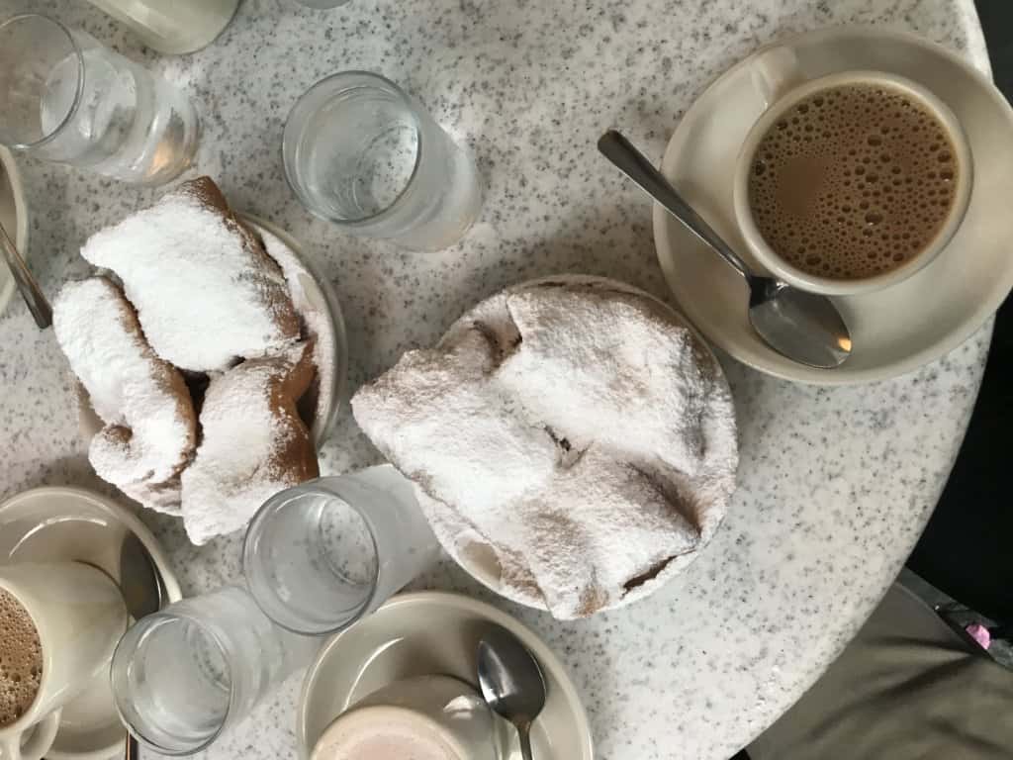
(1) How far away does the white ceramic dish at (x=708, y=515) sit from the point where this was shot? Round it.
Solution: 57 centimeters
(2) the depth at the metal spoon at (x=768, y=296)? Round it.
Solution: 58 centimeters
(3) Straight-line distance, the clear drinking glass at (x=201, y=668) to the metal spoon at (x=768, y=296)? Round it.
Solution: 30 centimeters
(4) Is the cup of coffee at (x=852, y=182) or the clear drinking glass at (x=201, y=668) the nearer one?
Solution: the cup of coffee
